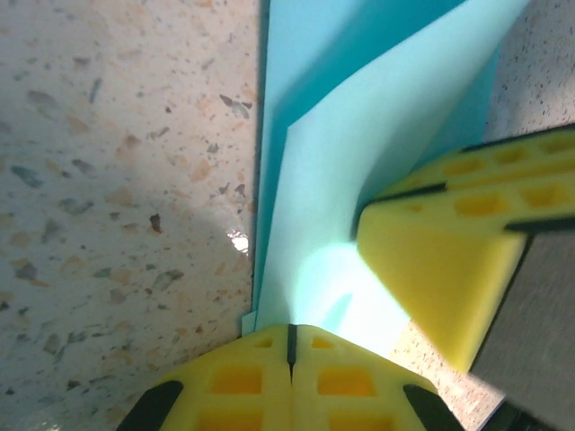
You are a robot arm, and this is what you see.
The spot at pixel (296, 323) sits 9.5 centimetres from the camera.
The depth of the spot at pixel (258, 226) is 7.7 centimetres.
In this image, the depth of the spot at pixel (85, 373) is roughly 6.3 centimetres.
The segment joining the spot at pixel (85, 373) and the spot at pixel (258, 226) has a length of 4.3 centimetres.
